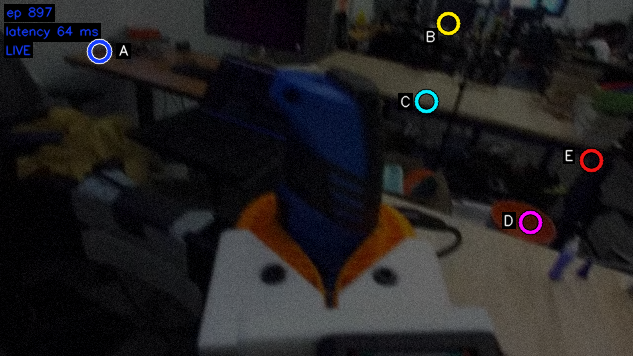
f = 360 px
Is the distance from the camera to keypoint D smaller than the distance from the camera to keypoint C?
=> Yep
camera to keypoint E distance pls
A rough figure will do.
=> 1.8 metres
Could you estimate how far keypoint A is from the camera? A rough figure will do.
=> 1.8 metres
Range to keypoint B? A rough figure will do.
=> 3.9 metres
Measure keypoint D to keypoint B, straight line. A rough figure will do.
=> 3.5 metres
